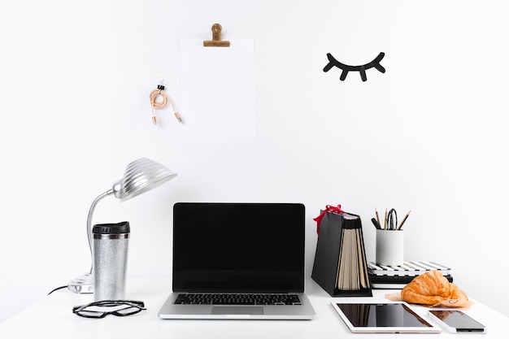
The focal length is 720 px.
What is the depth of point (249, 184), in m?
1.889
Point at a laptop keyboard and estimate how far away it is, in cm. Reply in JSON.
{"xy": [237, 298], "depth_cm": 162.8}
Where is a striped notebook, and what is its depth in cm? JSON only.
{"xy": [406, 268], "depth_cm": 175.3}
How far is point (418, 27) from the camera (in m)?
1.903
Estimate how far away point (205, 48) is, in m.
1.878
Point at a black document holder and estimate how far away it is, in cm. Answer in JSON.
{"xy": [332, 255], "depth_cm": 169.4}
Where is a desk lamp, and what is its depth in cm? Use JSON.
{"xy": [123, 192], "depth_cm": 168.0}
